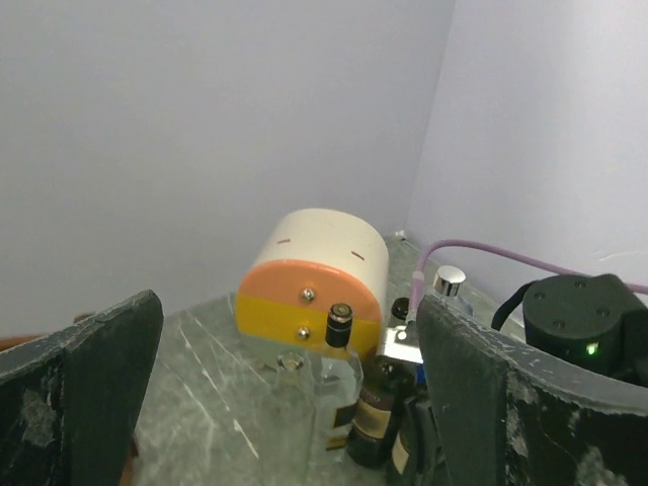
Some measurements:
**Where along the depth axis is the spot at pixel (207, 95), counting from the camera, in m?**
0.694

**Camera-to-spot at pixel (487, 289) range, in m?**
1.028

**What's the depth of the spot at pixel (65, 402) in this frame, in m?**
0.086

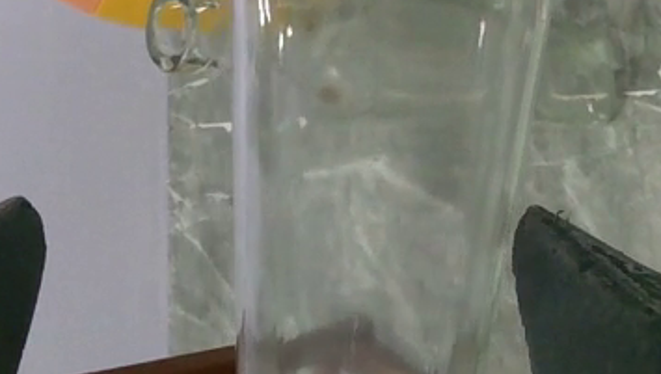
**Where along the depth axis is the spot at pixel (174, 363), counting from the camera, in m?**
0.444

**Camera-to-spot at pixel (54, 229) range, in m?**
0.662

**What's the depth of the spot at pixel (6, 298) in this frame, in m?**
0.131

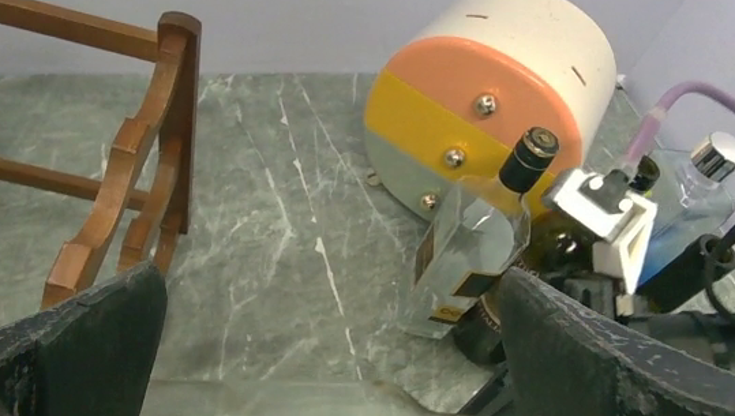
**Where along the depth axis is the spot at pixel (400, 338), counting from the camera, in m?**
0.623

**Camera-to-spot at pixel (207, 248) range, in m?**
0.626

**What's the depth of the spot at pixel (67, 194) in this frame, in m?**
0.594

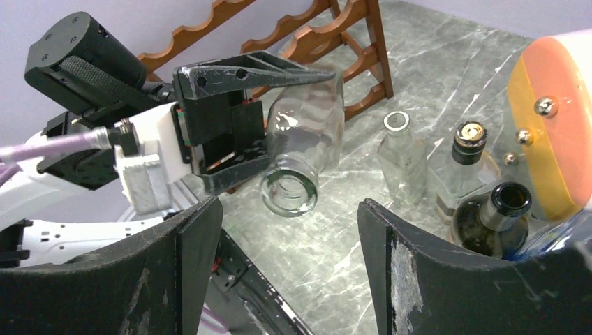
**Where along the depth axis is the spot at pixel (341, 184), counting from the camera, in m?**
0.621

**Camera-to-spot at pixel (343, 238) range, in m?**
0.576

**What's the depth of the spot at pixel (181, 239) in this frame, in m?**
0.099

